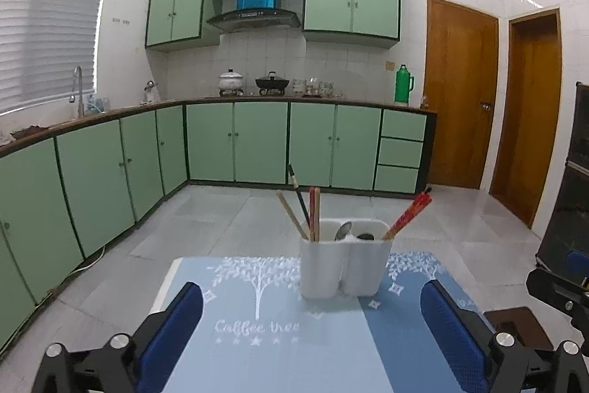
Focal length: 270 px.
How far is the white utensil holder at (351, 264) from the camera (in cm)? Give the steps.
Actual size ≈ 14.1 cm
Edge pixels: (300, 258), (387, 258)
Size in the image = 387 - 300 = 87 px
Depth = focal length · actual size / size in the image = 270 · 14.1 / 87 = 43.8 cm
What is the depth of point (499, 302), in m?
1.09
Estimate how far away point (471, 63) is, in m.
2.19
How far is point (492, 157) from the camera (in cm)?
250.0
